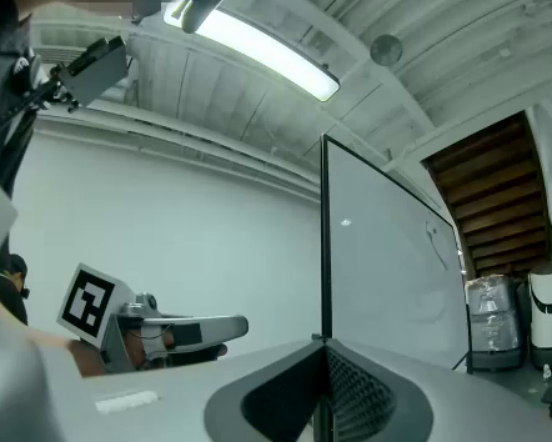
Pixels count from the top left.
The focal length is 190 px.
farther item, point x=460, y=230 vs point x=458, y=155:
point x=460, y=230
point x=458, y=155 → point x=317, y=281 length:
227 centimeters
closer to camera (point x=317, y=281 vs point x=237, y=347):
point x=237, y=347
